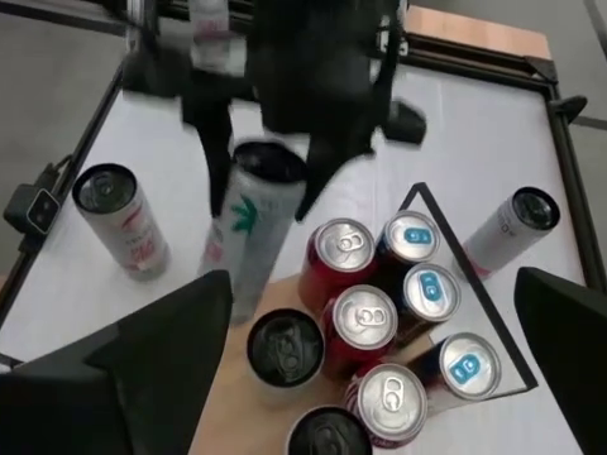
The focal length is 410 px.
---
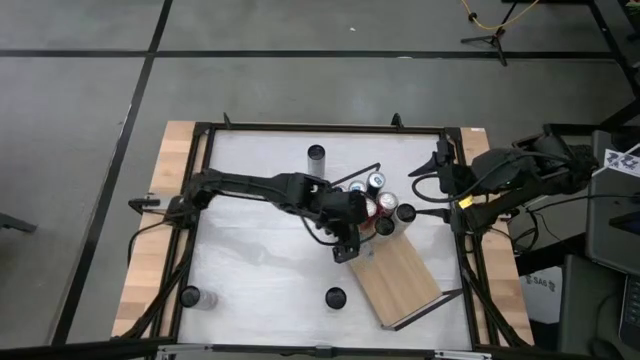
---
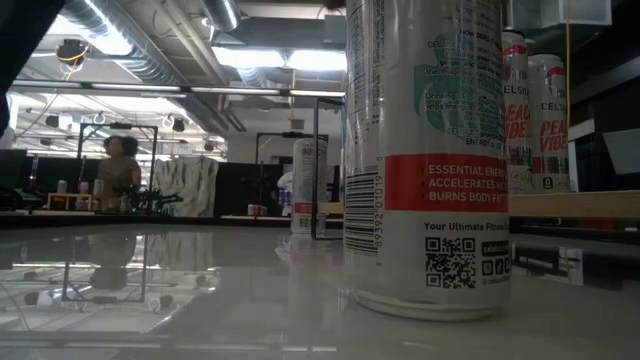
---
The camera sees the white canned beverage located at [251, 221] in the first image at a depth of 28 cm.
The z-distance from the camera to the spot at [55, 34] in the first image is 184 cm.
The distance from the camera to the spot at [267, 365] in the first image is 28 cm.
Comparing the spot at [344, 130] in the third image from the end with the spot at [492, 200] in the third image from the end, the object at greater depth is the spot at [492, 200] in the third image from the end.
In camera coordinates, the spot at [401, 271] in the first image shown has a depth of 36 cm.
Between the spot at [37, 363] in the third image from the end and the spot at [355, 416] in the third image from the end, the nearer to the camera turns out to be the spot at [37, 363] in the third image from the end.
